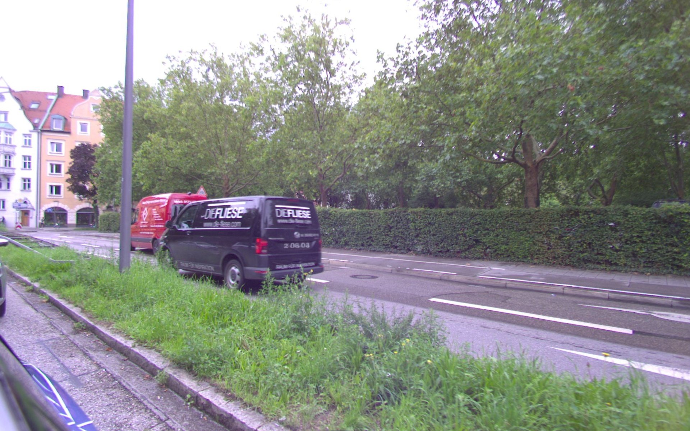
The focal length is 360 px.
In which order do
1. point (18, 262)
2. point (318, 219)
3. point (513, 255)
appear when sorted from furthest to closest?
point (513, 255), point (18, 262), point (318, 219)

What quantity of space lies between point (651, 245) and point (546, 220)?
259cm

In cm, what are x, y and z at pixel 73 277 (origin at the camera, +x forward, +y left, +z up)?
(707, 524, -122)

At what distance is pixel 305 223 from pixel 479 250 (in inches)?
338

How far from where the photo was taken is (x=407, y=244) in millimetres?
14654

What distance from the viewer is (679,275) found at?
9360 millimetres

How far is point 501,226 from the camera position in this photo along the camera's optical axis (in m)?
12.2

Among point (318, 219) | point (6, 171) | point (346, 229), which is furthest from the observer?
point (6, 171)

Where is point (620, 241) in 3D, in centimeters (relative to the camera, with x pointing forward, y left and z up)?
(1027, -806, -76)

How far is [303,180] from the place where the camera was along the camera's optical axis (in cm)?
2044

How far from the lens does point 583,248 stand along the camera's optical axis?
10.7 m

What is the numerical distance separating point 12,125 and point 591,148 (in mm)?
78735

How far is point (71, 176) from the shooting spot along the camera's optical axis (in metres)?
55.9

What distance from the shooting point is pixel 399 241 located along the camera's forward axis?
14.9 meters

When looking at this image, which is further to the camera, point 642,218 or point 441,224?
point 441,224

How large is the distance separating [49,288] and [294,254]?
188 inches

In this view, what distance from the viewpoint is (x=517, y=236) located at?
39.0ft

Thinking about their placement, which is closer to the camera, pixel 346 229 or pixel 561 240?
pixel 346 229

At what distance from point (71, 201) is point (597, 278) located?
242ft

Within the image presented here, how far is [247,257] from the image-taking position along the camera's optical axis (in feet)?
21.9

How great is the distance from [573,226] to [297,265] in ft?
29.5

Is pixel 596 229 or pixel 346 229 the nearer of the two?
pixel 346 229

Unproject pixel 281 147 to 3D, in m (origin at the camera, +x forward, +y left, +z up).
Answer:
(23.09, 3.73, 4.19)
